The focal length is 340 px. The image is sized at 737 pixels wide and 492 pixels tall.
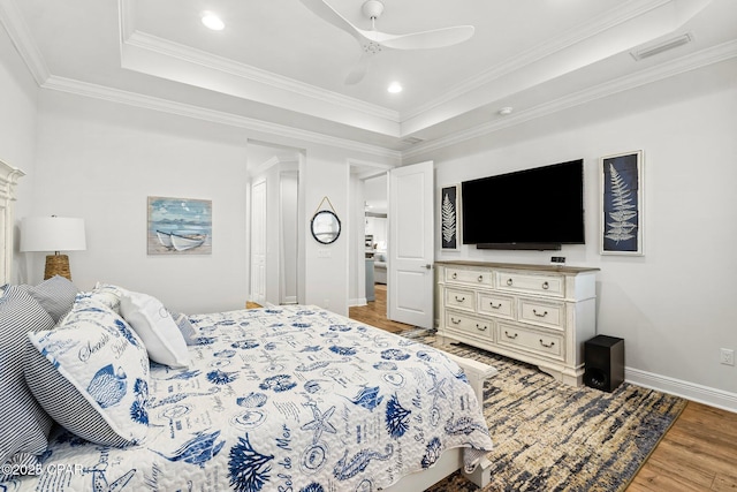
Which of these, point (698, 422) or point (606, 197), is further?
point (606, 197)

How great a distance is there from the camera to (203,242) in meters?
3.62

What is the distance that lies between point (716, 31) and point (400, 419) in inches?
128

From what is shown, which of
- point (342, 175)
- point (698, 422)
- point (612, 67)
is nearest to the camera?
point (698, 422)

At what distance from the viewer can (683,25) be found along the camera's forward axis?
2260mm

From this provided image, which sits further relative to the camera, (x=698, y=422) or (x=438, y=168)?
(x=438, y=168)

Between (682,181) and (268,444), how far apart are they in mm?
3397

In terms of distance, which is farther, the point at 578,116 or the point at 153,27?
the point at 578,116

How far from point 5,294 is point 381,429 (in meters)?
1.58

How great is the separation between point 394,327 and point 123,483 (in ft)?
13.2

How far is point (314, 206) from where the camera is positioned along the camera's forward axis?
4445 mm

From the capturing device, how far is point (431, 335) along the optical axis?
433cm

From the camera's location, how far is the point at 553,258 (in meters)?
3.29

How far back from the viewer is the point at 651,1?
234cm

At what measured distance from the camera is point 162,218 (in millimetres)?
3416

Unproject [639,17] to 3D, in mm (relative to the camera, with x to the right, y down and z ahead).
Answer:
(1940, -1631, 2439)

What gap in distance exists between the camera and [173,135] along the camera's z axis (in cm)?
348

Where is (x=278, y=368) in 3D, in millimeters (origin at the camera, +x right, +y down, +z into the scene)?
(-429, 579, 1618)

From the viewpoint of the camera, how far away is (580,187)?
3205 millimetres

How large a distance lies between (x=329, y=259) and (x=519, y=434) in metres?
3.04

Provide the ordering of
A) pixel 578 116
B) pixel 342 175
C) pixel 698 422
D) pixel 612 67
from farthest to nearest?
pixel 342 175 → pixel 578 116 → pixel 612 67 → pixel 698 422

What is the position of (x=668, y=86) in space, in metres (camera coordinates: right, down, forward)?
(2.42, -1.28, 2.75)

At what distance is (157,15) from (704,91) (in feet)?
13.6
